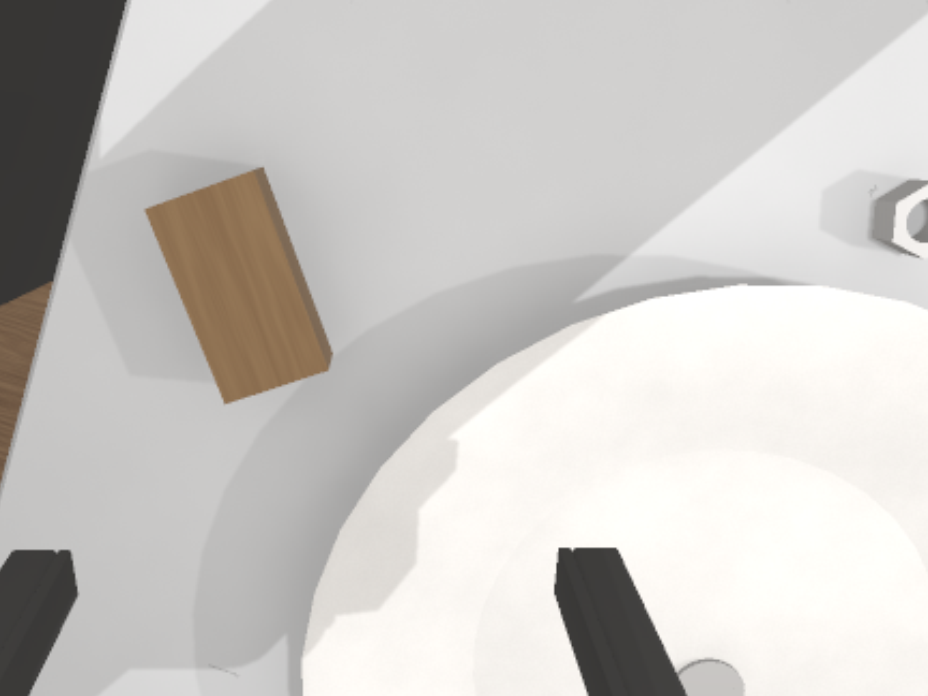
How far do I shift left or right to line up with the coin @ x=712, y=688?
right 12.7 cm
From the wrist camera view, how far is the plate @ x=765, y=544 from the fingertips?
17.5 cm
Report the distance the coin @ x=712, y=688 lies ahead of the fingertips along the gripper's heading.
7.8 cm
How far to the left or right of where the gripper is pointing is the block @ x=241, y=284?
left 2.5 cm
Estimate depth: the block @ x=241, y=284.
22.4 cm
